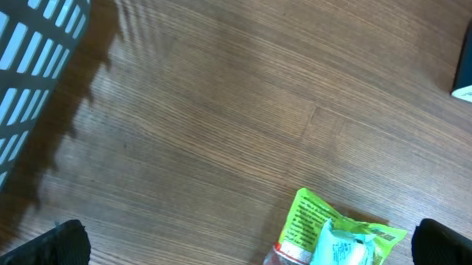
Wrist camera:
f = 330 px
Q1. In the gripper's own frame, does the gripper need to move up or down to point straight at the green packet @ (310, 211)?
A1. down

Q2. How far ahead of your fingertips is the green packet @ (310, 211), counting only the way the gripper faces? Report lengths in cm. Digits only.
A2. 19.0

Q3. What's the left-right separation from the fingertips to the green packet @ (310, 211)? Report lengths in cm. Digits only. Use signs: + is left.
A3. -5.9

